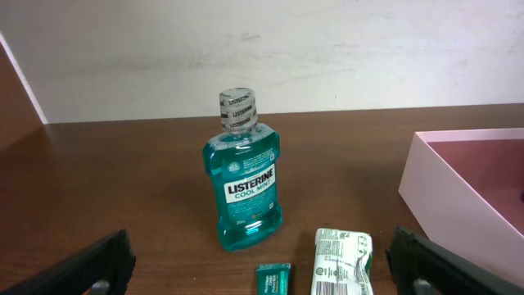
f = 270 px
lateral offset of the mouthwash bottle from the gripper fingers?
I'd say 19 mm left.
